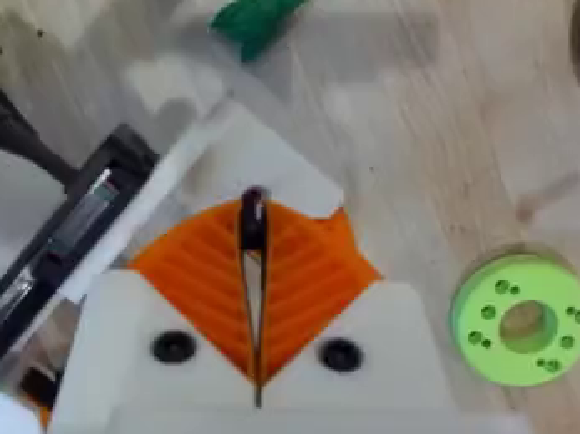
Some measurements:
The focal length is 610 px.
the point at (435, 161) depth estimate (m) = 0.40
the point at (0, 139)-to-point at (375, 246) depth gap (m) = 0.21
the point at (435, 161) distance from the point at (358, 346) (m) = 0.29
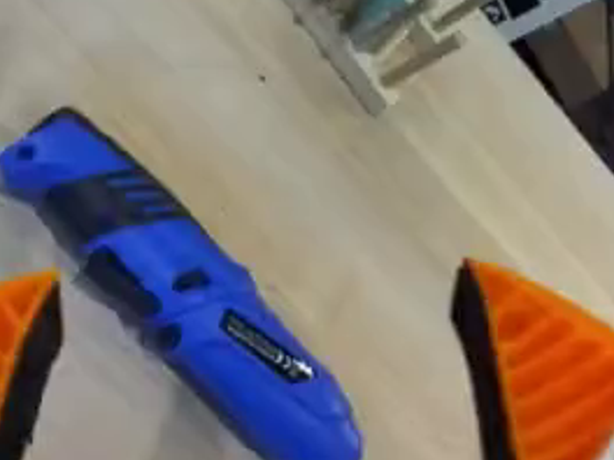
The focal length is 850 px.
the point at (517, 417) depth estimate (m) = 0.14
the point at (561, 447)-to-point at (303, 231) depth gap (m) = 0.31
the point at (517, 417) distance from the point at (303, 231) (m) = 0.31
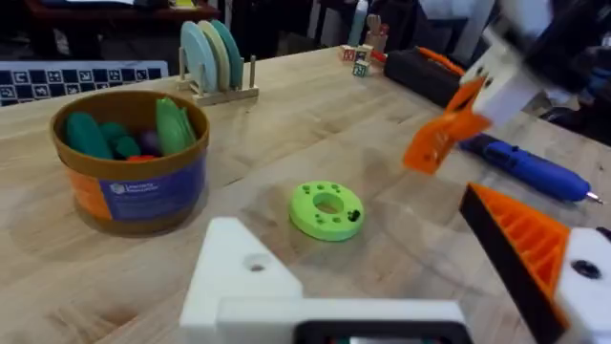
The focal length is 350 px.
the point at (396, 87) depth estimate (m) = 0.83
the point at (539, 261)-to-point at (115, 183) depth gap (m) = 0.18
the point at (286, 326) distance from the point at (396, 87) (m) = 0.82
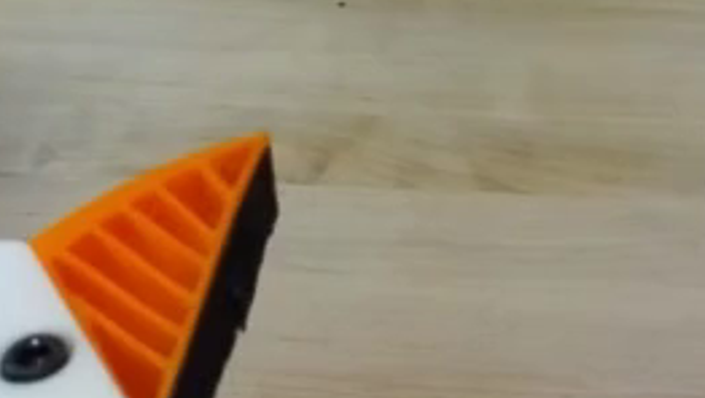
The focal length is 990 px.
the point at (343, 20) depth estimate (m) = 0.50
the point at (590, 184)-to-point at (474, 12) depth gap (m) = 0.10
the point at (407, 278) distance from the point at (343, 20) (m) = 0.17
